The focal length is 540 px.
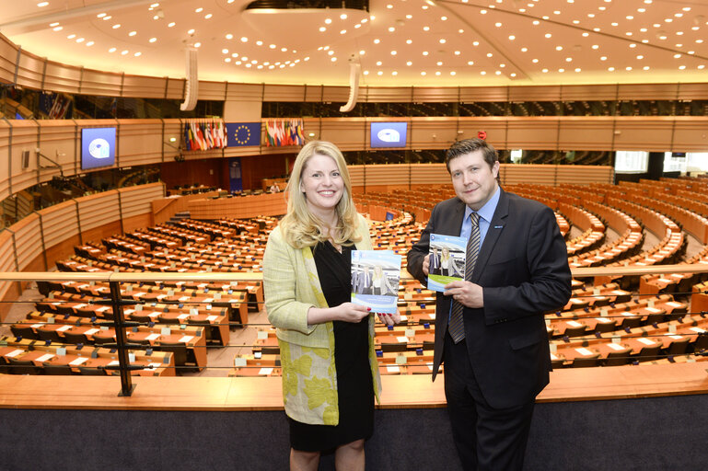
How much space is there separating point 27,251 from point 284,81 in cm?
1684

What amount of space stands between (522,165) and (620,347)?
23715 millimetres

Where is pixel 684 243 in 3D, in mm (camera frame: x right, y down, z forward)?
(7818, 185, 12711)

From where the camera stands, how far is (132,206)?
21.0m

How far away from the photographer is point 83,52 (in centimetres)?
1720

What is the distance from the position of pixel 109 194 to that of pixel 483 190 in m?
19.9

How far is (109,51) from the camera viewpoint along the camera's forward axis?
1727cm

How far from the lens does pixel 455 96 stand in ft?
96.7

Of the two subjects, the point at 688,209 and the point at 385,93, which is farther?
the point at 385,93

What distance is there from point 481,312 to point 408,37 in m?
19.6

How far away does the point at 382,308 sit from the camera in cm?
211

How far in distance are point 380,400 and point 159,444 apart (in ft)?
4.07

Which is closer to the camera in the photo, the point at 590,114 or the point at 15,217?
the point at 15,217

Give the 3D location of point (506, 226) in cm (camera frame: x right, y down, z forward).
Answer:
(63, -4, 221)

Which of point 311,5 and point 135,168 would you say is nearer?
point 311,5

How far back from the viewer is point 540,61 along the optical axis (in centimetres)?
2284

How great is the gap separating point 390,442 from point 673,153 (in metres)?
30.6

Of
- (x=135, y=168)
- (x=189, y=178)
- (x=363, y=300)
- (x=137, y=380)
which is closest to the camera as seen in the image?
(x=363, y=300)

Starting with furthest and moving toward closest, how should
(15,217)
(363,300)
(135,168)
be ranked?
1. (135,168)
2. (15,217)
3. (363,300)

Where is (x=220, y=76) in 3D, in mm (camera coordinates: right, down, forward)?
(-6222, -7402, 25047)

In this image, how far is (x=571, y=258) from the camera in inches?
479

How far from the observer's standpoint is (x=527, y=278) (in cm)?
224

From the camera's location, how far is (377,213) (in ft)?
76.5
